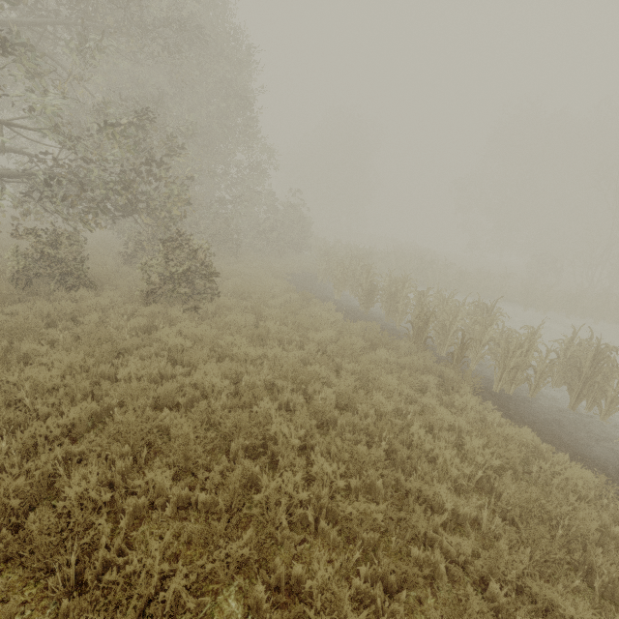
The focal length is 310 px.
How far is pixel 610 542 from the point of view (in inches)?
163

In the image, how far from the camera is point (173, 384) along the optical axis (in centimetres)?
555

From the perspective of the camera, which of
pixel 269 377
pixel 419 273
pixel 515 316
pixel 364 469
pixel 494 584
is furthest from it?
pixel 419 273

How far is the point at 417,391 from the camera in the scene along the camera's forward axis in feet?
24.6

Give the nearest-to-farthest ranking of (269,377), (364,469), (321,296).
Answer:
1. (364,469)
2. (269,377)
3. (321,296)

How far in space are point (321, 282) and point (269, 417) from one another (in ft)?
41.4

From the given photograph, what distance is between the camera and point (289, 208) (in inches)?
846

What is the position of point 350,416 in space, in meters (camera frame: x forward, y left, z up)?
(5.45, -0.72, -1.88)

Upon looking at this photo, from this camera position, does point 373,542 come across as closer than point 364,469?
Yes

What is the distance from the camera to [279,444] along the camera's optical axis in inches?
186

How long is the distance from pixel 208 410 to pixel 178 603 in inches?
119

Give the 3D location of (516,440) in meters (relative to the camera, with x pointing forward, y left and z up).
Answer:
(5.57, -3.74, -2.36)

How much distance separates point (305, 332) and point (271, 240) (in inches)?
562

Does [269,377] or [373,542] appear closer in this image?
[373,542]

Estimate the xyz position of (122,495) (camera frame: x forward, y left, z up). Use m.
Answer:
(3.82, 2.31, -2.30)

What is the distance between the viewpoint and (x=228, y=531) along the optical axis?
3217 mm

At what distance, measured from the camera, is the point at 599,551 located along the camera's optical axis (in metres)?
3.82

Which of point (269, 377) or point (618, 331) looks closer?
point (269, 377)
